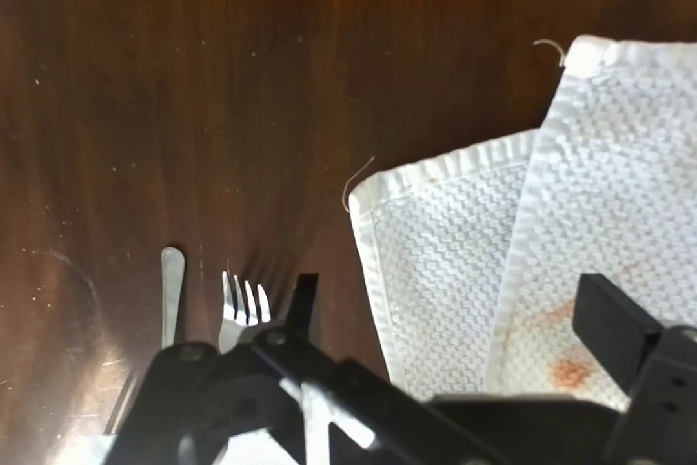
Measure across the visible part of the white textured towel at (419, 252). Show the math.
Real size ≈ 6.4 cm
Opposite edges: (356, 240), (504, 269)
Size in the image = √((504 - 356)² + (269 - 240)²) = 151 px
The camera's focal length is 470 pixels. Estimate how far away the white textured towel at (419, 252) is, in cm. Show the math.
Depth = focal length · real size / size in the image = 470 · 6.4 / 151 = 19.9 cm
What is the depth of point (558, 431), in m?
0.087
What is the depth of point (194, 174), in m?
0.230
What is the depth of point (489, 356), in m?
0.214
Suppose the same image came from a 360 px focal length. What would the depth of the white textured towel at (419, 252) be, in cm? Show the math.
Depth = focal length · real size / size in the image = 360 · 6.4 / 151 = 15.3 cm
